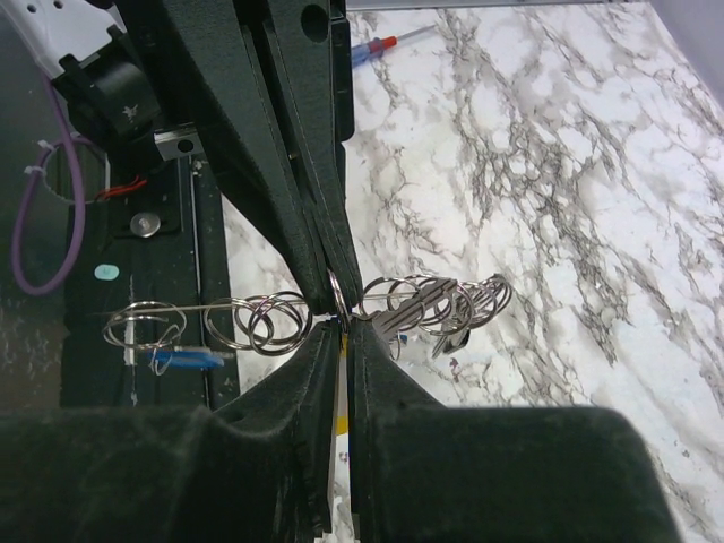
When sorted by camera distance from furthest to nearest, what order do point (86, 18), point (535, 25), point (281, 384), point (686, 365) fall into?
point (535, 25) → point (686, 365) → point (86, 18) → point (281, 384)

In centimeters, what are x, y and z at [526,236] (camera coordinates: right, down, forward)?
(18.7, -4.4, 51.3)

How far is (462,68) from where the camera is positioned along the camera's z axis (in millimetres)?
613

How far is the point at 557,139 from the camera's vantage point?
578mm

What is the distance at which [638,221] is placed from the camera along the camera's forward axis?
0.540 meters

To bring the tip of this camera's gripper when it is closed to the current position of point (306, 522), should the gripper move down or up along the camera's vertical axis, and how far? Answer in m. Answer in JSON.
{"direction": "down", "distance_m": 0.027}

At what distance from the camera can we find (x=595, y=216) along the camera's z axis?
1.758 ft

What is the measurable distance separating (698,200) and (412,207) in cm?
37.9

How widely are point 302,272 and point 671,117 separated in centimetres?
69.9

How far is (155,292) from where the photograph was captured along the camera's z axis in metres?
0.441

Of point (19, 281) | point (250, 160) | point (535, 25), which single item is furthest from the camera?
point (535, 25)

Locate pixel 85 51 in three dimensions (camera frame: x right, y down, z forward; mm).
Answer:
(-226, -180, 353)

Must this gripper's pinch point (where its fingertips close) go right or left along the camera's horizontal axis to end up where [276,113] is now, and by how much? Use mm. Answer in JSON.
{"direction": "left", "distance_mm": 21}

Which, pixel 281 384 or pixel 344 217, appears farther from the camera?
pixel 344 217

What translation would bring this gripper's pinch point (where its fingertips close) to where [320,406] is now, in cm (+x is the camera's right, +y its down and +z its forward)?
(-0.5, 1.1, -4.7)

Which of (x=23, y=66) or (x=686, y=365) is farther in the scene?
(x=23, y=66)

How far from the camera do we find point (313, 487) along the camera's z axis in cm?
9.0

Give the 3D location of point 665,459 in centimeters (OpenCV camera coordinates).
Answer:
(2.1, 1.3, 3.0)

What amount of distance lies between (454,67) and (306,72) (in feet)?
1.819

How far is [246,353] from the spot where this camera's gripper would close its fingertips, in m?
0.305

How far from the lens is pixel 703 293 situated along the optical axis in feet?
1.669

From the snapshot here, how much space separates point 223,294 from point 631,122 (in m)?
0.583

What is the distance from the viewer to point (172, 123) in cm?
16.8

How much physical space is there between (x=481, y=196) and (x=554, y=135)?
0.153 meters

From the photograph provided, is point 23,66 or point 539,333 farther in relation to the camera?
point 23,66

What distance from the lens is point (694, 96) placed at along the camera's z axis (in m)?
0.642

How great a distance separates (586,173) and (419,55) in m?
0.276
